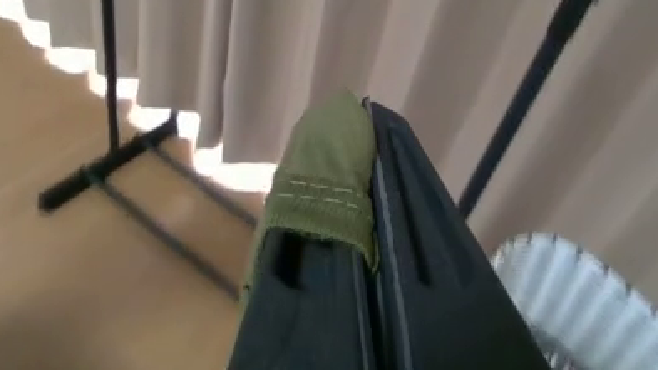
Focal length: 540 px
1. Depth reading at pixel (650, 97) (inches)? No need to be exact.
29
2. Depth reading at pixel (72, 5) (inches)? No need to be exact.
45
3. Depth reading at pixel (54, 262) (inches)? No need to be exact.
40
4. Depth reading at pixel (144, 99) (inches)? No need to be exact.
48
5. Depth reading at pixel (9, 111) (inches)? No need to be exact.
49
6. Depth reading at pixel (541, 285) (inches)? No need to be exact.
30
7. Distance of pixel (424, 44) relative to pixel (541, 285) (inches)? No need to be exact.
15
